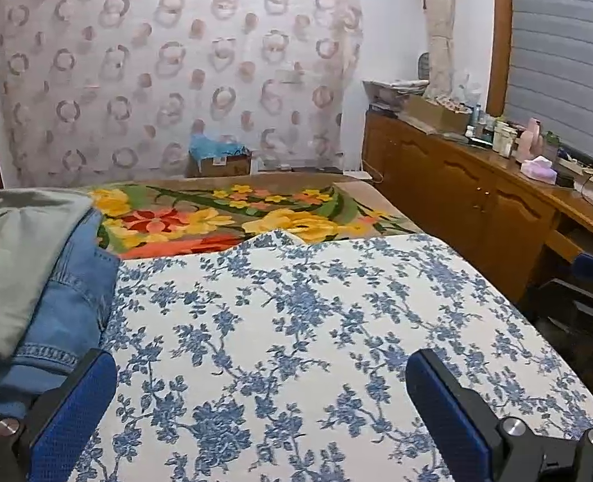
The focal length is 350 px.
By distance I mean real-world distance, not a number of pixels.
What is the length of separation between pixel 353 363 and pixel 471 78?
2137mm

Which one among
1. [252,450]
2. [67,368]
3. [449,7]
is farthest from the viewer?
[449,7]

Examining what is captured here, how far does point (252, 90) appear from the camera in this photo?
1962 mm

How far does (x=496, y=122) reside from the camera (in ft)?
5.351

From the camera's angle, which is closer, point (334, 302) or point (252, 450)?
point (252, 450)

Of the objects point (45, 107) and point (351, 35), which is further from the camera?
point (351, 35)

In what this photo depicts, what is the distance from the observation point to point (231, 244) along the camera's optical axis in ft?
3.329

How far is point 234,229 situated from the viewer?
3.615 feet

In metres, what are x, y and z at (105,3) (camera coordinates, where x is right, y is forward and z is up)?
(-1.021, 1.395, 1.364)

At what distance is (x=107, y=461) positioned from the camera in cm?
19.6

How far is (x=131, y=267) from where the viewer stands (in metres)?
0.419

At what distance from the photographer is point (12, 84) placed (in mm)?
1381

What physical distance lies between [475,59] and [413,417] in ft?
7.210

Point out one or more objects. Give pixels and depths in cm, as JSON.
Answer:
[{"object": "pants", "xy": [10, 295], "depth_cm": 20.0}]

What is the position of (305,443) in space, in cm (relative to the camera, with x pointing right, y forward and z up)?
(1.0, 24.1, -15.8)

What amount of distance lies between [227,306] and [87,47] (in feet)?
6.380

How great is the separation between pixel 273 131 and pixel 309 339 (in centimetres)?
194.7

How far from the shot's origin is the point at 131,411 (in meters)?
0.242
